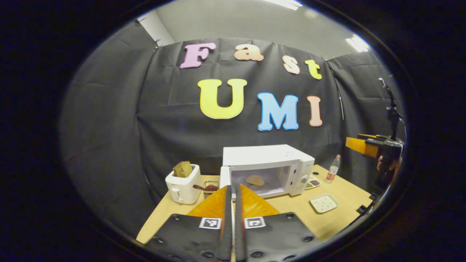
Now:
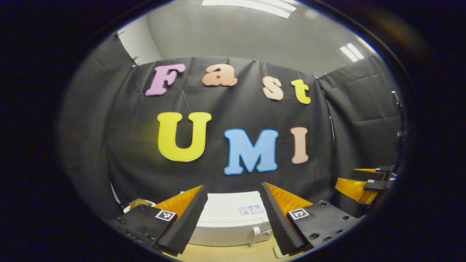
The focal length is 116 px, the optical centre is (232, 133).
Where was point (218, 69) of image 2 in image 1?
[246, 48]
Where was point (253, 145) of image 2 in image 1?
[280, 106]
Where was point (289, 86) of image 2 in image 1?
[304, 64]
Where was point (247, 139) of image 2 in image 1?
[275, 101]
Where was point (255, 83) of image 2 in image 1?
[276, 60]
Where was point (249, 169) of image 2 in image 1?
[277, 127]
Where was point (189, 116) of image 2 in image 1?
[228, 82]
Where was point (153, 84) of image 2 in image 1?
[186, 59]
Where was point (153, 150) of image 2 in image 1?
[193, 112]
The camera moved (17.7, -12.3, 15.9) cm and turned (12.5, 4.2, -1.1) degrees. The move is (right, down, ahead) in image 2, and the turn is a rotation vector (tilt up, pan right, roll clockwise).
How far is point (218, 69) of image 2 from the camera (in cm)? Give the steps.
Match in image 1: (246, 48)
Lens distortion: too large to triangulate
Estimated depth ≈ 80.1 cm
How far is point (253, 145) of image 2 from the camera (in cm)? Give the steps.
Match in image 1: (280, 106)
Lens distortion: too large to triangulate
Estimated depth ≈ 73.0 cm
